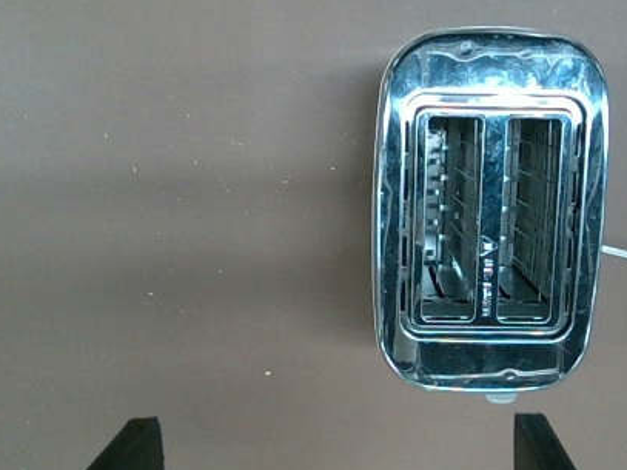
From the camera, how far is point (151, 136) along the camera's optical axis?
581mm

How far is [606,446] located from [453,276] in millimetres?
284

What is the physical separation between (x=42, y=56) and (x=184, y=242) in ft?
0.713

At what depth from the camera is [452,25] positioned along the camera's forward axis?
1.755 feet

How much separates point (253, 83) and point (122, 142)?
0.137 meters

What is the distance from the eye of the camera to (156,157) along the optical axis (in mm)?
584

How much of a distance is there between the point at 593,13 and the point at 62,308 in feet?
1.924

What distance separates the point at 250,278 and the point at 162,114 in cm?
17.7

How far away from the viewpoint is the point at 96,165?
59.0cm

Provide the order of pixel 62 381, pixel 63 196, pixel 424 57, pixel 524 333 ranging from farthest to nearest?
pixel 62 381 > pixel 63 196 > pixel 524 333 > pixel 424 57

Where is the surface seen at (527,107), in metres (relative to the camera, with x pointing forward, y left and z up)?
(0.369, -0.138, 0.082)

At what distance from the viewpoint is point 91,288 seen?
2.014 feet

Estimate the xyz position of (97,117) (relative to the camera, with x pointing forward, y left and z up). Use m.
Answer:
(0.582, 0.202, 0.111)

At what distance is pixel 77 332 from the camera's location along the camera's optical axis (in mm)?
624

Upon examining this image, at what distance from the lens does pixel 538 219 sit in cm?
43.3

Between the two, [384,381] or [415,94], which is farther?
[384,381]

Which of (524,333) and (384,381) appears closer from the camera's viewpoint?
(524,333)

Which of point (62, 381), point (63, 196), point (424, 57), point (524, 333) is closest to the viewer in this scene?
point (424, 57)

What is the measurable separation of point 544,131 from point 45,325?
19.99 inches

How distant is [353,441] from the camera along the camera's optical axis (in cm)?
62.7

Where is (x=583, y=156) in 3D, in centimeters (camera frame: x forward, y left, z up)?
(37.5, -17.8, 5.2)

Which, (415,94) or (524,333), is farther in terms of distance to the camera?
(524,333)

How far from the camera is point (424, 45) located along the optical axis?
0.373 metres
